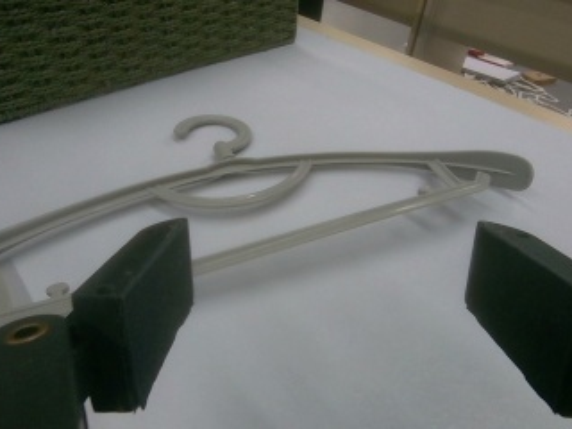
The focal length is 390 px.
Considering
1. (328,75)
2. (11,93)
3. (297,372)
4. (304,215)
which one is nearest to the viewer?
(297,372)

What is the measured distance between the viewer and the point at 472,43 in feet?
5.14

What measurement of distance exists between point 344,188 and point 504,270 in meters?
0.21

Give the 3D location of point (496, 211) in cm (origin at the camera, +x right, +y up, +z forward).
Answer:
(15.8, 0.2, 28.8)

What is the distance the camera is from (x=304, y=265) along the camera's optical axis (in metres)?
0.24

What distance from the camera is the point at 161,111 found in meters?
0.37

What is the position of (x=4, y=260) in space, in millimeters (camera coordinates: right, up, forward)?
(-166, -27, 232)

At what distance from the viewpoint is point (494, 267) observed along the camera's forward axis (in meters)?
0.09

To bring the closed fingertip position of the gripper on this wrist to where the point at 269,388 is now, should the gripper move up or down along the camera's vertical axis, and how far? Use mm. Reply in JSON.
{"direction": "down", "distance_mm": 76}

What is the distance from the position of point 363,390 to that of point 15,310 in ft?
0.59

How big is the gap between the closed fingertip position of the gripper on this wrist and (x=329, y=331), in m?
0.11

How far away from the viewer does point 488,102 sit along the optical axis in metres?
0.43

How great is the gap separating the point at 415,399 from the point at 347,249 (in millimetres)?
98

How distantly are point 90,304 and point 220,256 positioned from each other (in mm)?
170

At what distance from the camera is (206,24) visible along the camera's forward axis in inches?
16.54

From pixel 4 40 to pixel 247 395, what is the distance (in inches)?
12.96

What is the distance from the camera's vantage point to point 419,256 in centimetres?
25.1

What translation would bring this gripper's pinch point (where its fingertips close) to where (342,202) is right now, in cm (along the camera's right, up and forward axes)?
(3.0, 1.5, 17.3)

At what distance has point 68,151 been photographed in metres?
0.31

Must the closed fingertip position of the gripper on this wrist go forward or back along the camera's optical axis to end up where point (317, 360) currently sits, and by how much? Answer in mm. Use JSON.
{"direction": "forward", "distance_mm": 84}

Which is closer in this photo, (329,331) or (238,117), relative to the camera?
(329,331)

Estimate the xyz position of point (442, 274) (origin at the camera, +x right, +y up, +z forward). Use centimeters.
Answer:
(9.8, -3.8, 24.1)

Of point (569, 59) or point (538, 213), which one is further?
point (569, 59)

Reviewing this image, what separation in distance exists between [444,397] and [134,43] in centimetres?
39.0

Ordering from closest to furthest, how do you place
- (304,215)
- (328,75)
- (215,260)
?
1. (215,260)
2. (304,215)
3. (328,75)

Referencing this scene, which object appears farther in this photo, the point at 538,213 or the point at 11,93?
the point at 11,93

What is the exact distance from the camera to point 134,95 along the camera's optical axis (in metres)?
0.39
